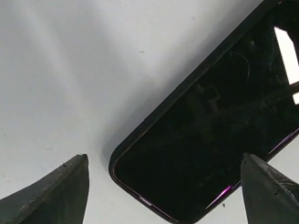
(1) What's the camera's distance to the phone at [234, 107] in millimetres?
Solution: The phone at [234, 107] sits 208 mm from the camera.
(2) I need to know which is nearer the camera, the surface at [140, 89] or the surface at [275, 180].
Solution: Between the surface at [140, 89] and the surface at [275, 180], the lens is nearest to the surface at [275, 180].
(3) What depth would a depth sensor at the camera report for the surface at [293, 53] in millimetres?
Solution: The distance between the camera and the surface at [293, 53] comes out to 198 mm.
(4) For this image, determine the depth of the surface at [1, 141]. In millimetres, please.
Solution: The picture puts the surface at [1, 141] at a depth of 219 mm.
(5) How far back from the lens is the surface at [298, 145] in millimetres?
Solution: The surface at [298, 145] is at a depth of 229 mm.
